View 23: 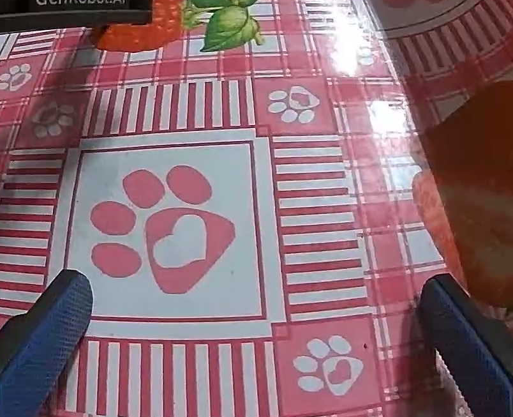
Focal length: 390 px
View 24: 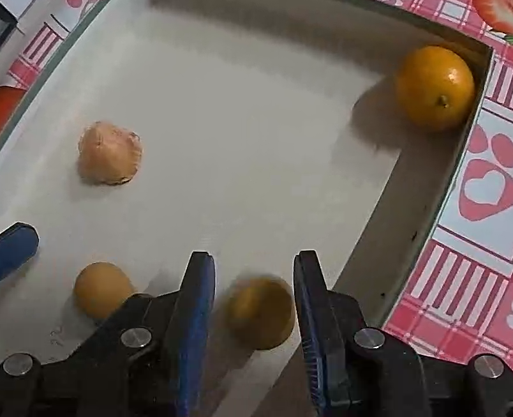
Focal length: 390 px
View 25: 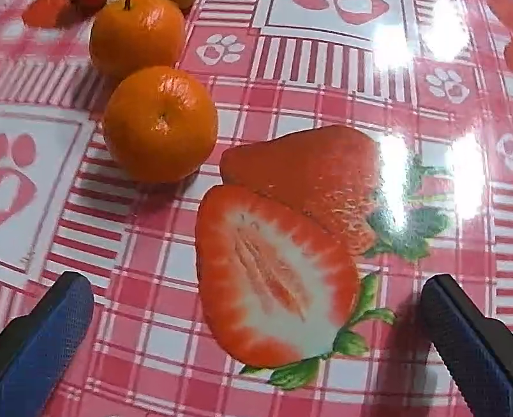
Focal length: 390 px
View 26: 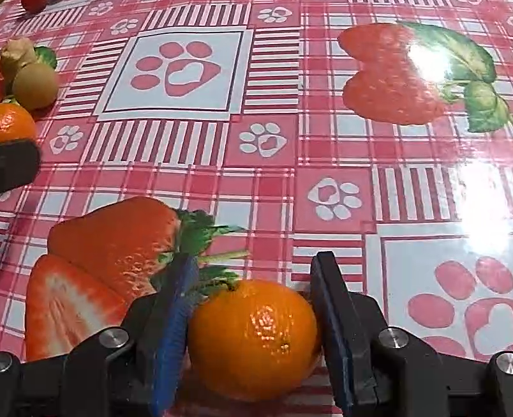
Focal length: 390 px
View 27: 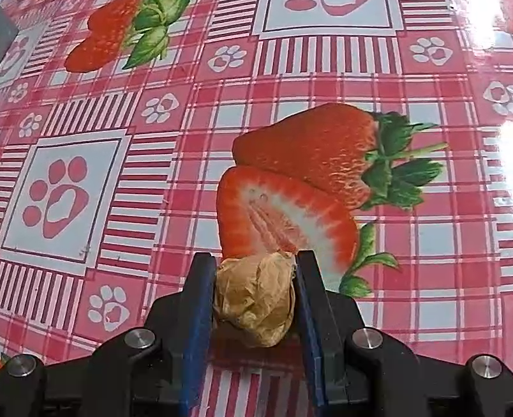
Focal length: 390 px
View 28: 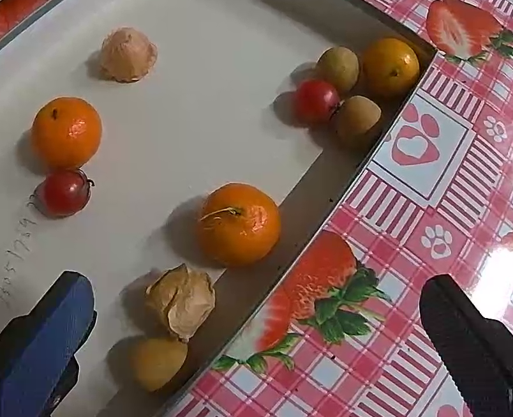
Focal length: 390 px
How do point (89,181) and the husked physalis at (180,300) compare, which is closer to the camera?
the husked physalis at (180,300)
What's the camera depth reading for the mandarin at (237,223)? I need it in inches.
6.3 inches
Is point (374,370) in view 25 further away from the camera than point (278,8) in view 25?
no
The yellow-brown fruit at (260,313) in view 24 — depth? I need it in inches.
5.6 inches
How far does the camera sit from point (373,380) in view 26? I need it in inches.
2.9 inches
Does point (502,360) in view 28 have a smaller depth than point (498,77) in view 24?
yes
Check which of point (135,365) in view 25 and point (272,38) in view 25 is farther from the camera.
point (272,38) in view 25
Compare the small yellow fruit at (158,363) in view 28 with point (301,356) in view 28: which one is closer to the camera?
the small yellow fruit at (158,363) in view 28
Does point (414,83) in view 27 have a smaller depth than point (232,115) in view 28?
yes
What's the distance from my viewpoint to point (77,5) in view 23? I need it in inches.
3.6 inches
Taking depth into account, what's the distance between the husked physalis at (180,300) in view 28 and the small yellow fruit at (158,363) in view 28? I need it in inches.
1.1 inches
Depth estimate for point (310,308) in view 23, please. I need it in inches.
4.5 inches
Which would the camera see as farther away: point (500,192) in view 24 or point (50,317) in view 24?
point (50,317) in view 24
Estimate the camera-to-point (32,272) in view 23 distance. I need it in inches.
4.5 inches
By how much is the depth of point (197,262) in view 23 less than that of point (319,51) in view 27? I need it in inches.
1.9 inches
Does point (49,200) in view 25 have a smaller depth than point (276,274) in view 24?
yes
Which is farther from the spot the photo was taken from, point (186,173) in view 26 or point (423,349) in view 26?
point (186,173) in view 26
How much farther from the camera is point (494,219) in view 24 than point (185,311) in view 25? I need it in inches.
1.1 inches
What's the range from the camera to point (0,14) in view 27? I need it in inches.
9.8 inches
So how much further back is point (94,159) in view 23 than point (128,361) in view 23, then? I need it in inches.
1.2 inches
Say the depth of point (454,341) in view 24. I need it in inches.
5.3 inches
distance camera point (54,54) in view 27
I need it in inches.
9.1 inches
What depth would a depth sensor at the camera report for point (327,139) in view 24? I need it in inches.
6.6 inches
